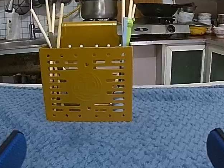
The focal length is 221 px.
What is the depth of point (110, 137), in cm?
32.2
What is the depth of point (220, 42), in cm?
124.1
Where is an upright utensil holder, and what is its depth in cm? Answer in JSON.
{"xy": [86, 85], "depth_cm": 35.8}
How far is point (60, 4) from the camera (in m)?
1.641
